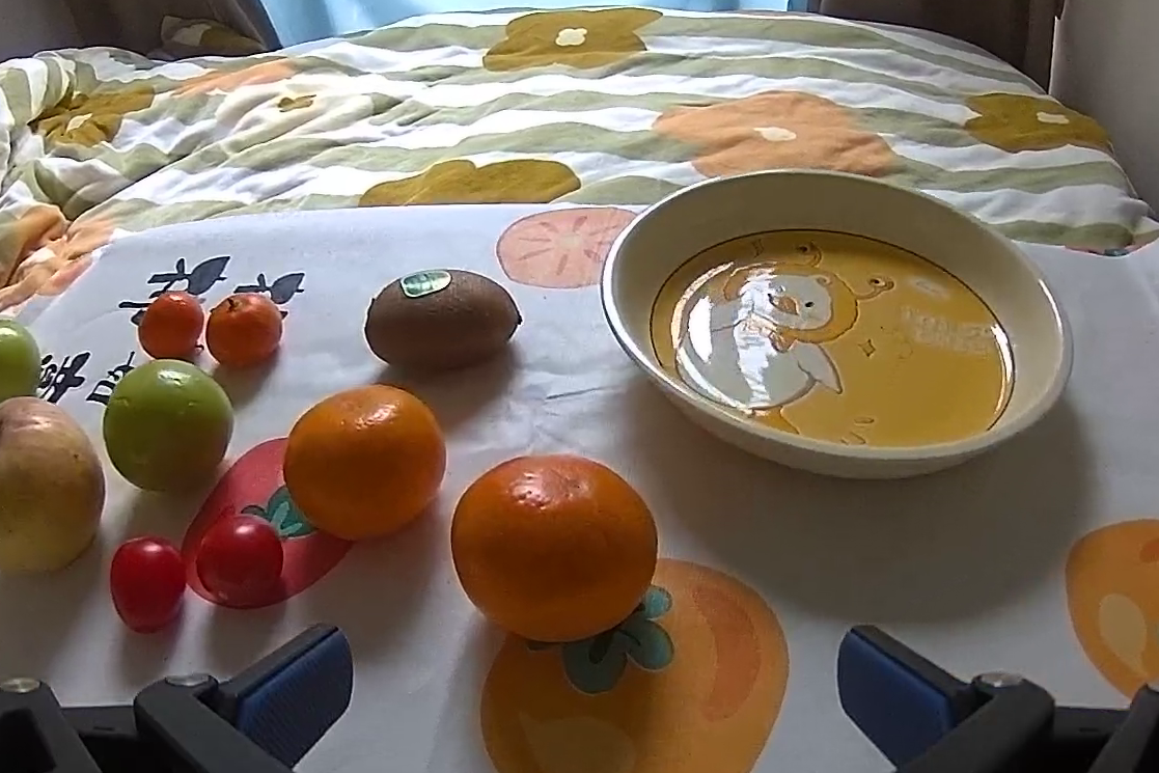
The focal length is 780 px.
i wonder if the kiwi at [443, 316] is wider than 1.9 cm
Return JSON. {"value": true}
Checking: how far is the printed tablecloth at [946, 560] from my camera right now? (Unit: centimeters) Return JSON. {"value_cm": 25.0}
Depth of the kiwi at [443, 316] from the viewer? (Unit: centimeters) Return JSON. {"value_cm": 31.3}
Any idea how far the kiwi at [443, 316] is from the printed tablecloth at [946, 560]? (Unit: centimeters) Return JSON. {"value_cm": 21.7}
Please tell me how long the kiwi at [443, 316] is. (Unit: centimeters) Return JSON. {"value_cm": 6.7}
